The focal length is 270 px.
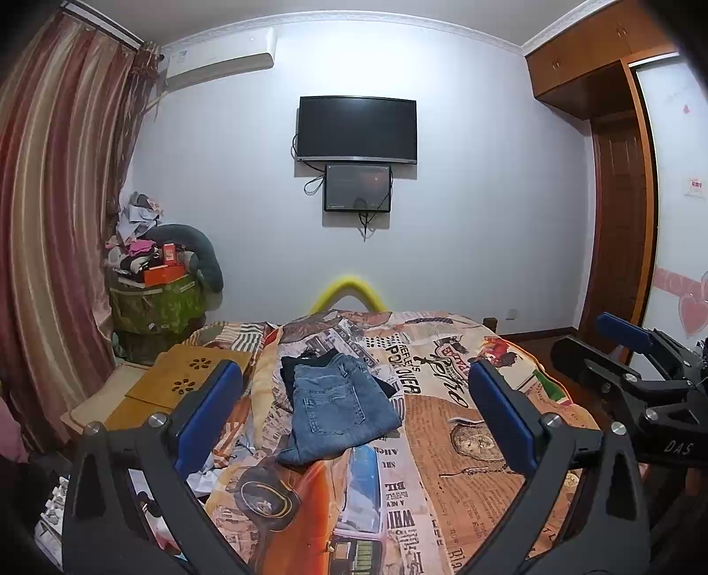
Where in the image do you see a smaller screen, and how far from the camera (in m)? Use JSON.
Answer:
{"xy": [357, 188], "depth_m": 1.533}

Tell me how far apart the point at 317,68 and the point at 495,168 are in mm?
1397

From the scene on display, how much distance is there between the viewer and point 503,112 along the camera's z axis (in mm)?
1480

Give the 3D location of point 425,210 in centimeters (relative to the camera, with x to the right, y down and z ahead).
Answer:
(45.0, -47.7, 165.5)

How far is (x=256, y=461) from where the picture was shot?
41.6 centimetres

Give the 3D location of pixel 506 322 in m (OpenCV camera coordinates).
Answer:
(1.196, 0.295, 1.906)

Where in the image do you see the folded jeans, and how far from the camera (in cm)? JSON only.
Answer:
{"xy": [343, 409], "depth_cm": 52.0}

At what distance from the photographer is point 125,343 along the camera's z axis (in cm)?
133.0

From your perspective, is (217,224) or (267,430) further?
(217,224)

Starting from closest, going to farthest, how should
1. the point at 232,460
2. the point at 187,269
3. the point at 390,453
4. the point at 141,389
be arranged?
the point at 390,453 < the point at 232,460 < the point at 141,389 < the point at 187,269

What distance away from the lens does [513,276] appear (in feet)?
5.917

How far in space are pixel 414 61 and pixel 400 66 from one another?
12.5 cm

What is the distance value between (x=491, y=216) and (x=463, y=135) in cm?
59.5

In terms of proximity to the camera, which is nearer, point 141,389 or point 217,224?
point 141,389

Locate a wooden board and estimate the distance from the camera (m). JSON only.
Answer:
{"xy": [190, 376], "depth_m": 0.693}

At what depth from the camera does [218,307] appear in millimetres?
1734

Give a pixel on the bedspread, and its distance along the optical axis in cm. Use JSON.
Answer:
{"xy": [465, 442], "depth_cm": 44.1}

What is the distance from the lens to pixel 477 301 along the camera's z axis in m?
1.839

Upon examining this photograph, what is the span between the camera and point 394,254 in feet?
5.634

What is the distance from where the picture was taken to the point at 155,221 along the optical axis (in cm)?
144.3

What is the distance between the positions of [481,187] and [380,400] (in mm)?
1646

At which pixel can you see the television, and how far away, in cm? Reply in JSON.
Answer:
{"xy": [356, 128], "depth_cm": 144.7}
